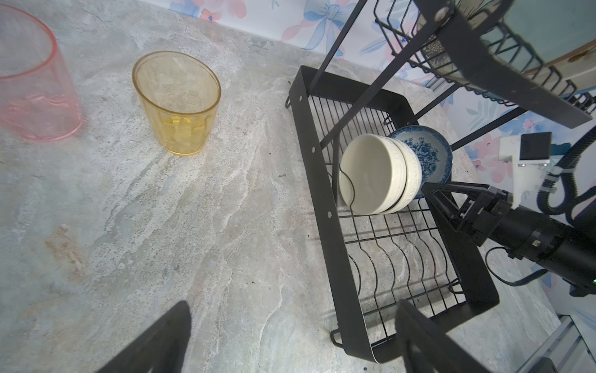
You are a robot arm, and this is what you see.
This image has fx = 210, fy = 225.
1. Going 13 inches along the direction the fingers point: short of the pink tumbler still?
[A] Yes [B] No
[B]
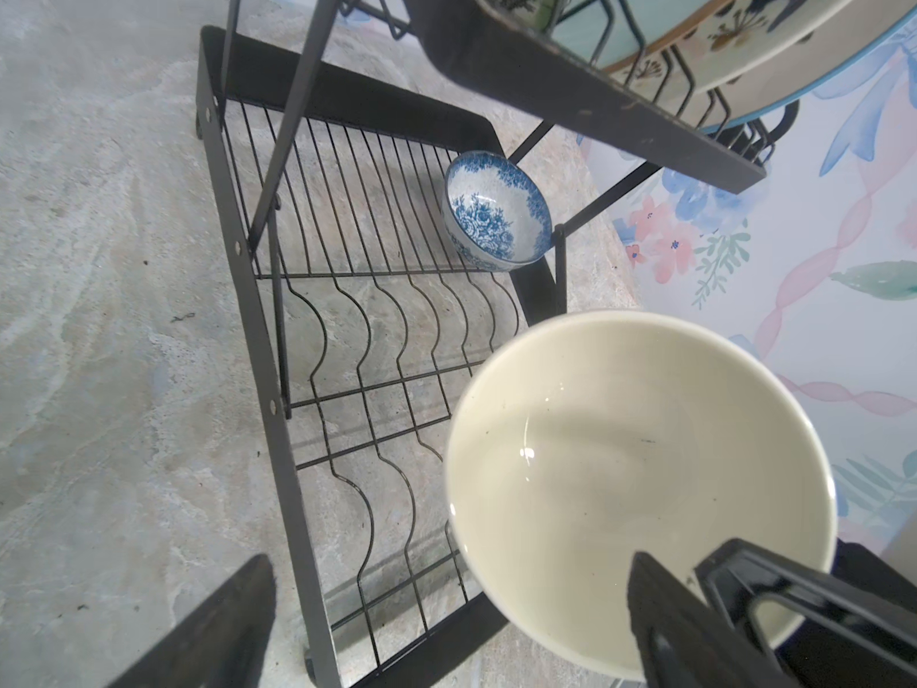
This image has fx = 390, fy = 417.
2. Going 1 inch along the direction the fingers point: short of the white bowl at (630, 438) still?
[A] Yes [B] No
[A]
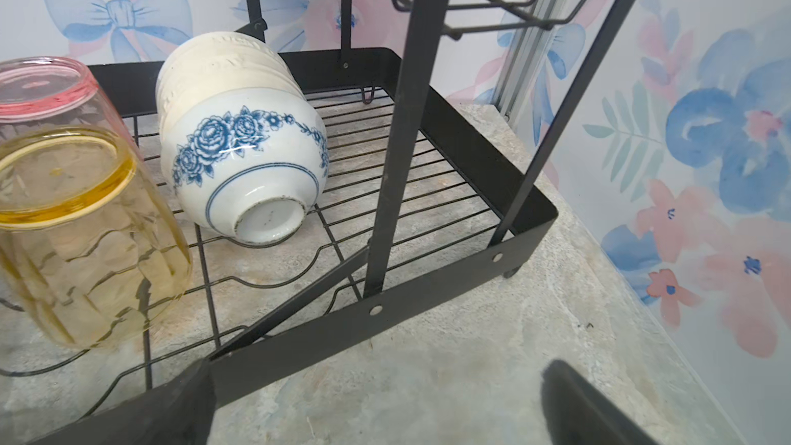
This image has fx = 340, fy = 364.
3. Going 15 inches along the direction the fingers point: short of the dish rack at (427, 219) still?
[A] No [B] Yes
[A]
